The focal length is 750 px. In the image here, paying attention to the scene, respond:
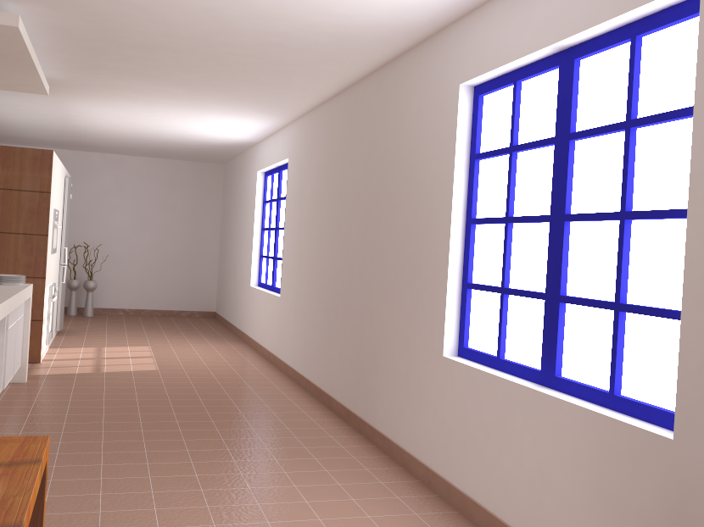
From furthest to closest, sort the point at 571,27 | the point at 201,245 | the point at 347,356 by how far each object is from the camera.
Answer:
the point at 201,245, the point at 347,356, the point at 571,27

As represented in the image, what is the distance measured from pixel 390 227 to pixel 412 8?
145 centimetres

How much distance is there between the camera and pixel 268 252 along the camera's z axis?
8991 millimetres

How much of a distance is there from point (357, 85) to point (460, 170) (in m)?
1.95

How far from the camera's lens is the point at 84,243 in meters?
11.6

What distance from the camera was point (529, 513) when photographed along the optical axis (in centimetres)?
310

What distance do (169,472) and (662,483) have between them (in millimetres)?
2574

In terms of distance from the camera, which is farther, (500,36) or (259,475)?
(259,475)

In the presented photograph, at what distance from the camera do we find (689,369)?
2.29m

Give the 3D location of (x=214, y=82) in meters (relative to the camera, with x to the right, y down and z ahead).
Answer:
(-1.09, -1.44, 5.95)

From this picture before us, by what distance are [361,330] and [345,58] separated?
1.85 metres

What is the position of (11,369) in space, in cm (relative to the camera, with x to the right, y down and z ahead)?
(-245, 77, 544)

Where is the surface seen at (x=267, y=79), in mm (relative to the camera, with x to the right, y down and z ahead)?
(-643, -1405, 5709)

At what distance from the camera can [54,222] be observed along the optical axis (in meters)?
7.64

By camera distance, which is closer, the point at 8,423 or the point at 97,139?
the point at 8,423

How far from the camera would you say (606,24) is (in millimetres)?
2795

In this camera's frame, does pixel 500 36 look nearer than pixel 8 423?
Yes

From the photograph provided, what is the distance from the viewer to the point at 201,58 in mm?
5174

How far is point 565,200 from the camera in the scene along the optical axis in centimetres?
311

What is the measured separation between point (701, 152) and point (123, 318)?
10.2 metres

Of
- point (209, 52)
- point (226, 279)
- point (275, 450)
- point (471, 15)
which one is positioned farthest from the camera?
point (226, 279)

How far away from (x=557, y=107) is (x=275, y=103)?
3894 mm

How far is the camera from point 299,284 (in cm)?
698
